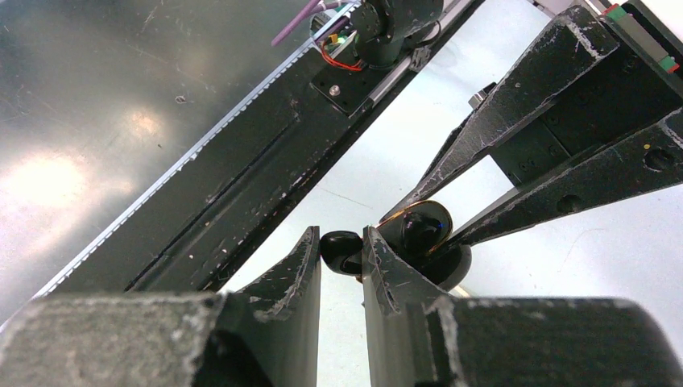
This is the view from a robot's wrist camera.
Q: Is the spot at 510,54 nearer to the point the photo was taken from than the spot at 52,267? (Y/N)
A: N.
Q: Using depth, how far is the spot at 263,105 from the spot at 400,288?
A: Around 414 millimeters, point to point.
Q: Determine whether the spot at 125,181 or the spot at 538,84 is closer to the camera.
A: The spot at 538,84 is the nearer one.
